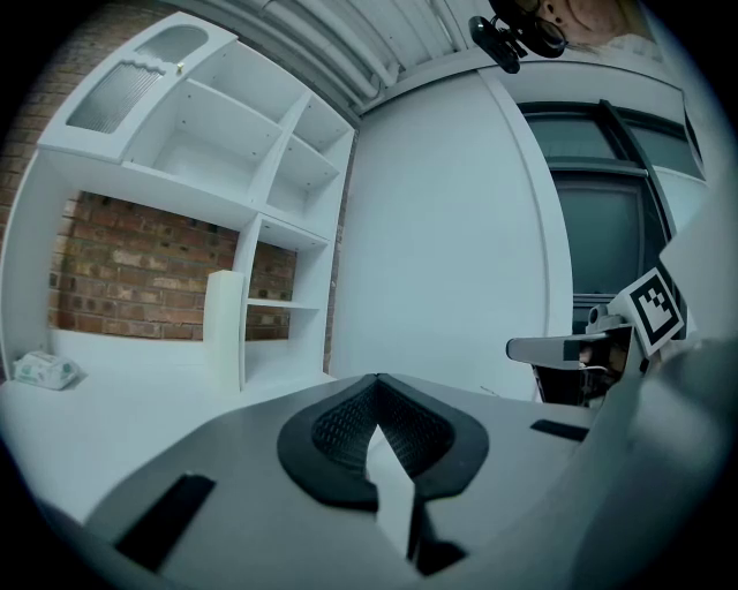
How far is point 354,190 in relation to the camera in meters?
1.05

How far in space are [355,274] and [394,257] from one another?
248mm

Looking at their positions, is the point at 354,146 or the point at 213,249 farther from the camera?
the point at 354,146

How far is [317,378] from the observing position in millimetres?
552

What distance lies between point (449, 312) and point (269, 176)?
0.78 m

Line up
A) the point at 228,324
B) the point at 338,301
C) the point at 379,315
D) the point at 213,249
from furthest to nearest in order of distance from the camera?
the point at 338,301, the point at 379,315, the point at 213,249, the point at 228,324

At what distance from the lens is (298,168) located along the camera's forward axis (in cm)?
60.9

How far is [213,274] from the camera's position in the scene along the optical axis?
15.67 inches

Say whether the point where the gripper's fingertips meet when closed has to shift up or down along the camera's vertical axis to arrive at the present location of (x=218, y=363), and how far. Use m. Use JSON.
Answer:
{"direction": "down", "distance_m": 0.123}

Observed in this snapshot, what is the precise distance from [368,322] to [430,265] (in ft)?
1.33

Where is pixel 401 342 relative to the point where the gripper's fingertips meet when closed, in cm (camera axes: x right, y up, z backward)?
(13.4, -16.7, -64.4)

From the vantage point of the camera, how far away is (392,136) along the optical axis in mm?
922

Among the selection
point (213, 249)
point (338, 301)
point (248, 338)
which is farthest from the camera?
point (338, 301)

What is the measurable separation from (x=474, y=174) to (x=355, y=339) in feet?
3.26

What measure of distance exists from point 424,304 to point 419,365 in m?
0.26

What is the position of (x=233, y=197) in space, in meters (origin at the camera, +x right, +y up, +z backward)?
(-0.356, 0.251, -0.351)

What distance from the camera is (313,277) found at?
65.7cm

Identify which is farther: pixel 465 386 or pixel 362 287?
pixel 362 287

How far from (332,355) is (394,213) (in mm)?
870

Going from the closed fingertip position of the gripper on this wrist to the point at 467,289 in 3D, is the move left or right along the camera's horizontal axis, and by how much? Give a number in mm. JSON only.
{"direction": "right", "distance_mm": 368}

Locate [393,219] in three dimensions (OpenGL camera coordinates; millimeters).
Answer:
(123, 383, -852)

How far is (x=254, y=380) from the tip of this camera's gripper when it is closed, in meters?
0.51

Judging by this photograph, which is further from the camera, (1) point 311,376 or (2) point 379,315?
(2) point 379,315

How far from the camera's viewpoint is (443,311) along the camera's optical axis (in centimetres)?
66.7

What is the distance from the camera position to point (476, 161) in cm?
61.7

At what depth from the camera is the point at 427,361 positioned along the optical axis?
0.68 m

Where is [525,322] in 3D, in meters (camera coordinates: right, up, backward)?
(0.542, -0.100, -0.486)
